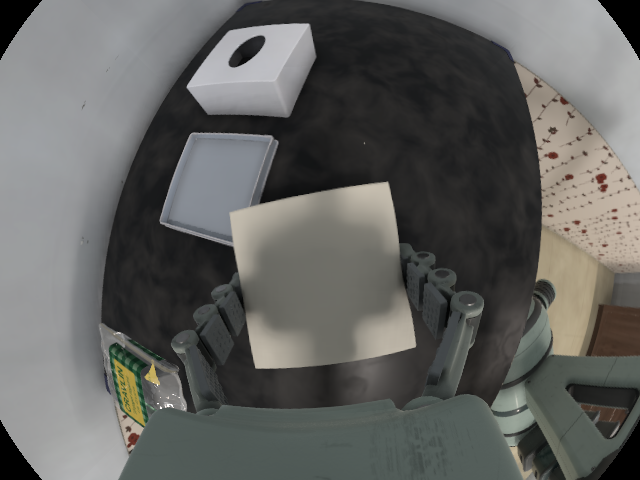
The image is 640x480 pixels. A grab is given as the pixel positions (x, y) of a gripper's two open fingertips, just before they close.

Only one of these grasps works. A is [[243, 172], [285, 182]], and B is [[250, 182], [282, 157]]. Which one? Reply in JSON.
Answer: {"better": "A", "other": "off_balance"}

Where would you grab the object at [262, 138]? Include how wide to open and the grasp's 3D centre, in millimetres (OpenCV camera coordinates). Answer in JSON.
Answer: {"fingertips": [[247, 173], [285, 166]], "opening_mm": 41, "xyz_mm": [-55, -71, 213]}

